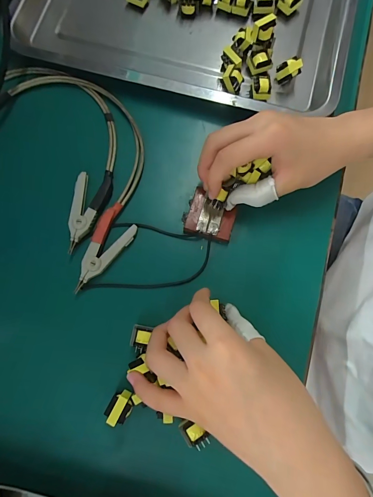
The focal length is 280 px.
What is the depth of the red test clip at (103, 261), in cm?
29.0
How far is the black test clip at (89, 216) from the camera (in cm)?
29.7
